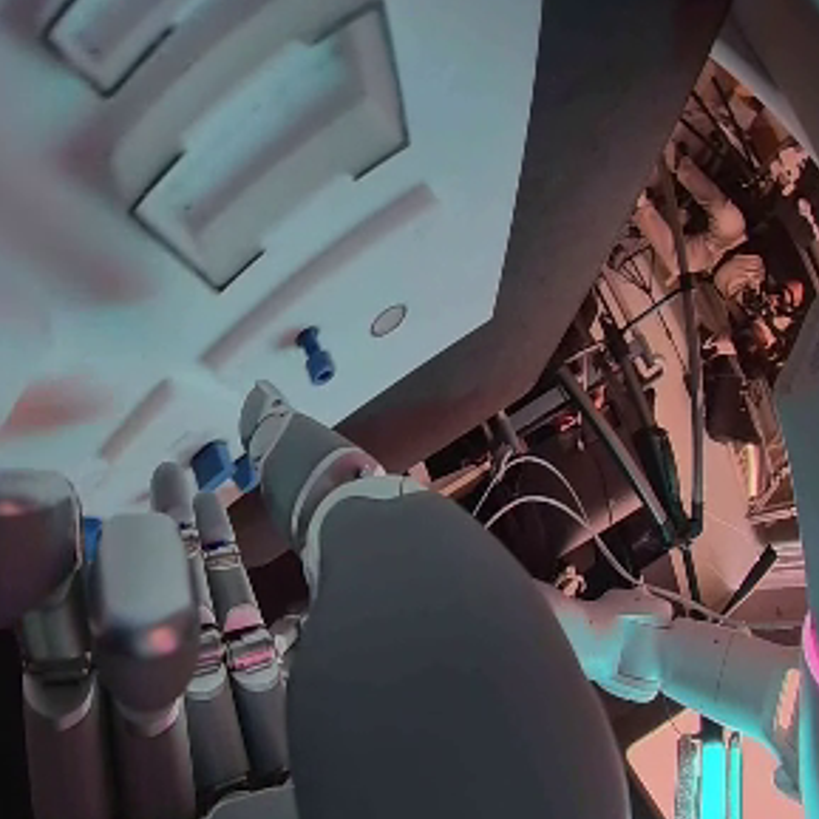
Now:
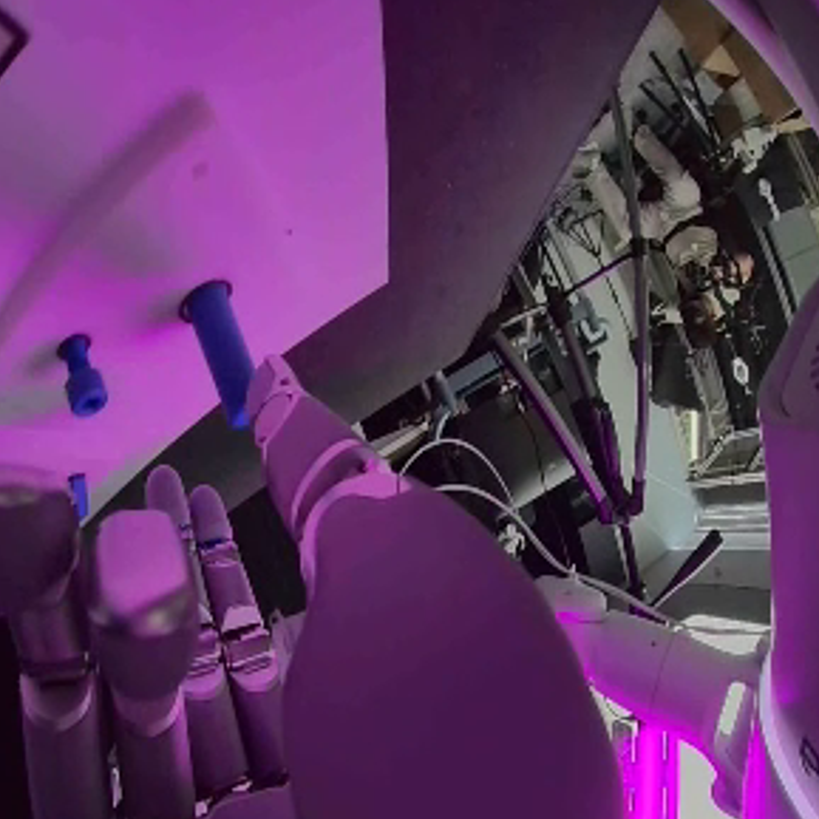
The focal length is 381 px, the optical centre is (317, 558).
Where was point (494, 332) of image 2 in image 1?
[559, 368]
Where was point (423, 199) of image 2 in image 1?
[520, 255]
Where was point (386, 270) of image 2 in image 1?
[488, 310]
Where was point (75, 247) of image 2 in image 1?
[330, 263]
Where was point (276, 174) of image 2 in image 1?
[441, 236]
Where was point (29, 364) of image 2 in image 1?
[266, 341]
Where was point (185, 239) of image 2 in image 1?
[386, 273]
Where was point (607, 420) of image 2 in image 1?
[665, 446]
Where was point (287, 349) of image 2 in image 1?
[402, 376]
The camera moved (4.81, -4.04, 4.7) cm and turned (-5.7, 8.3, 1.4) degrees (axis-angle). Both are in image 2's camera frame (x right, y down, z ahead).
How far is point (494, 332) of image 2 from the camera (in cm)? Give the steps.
Same point in image 1: (559, 368)
Lens distortion: too large to triangulate
Depth ≈ 52.1 cm
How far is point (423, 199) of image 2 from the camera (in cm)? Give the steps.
Same point in image 1: (520, 255)
Lens distortion: too large to triangulate
Depth ≈ 15.3 cm
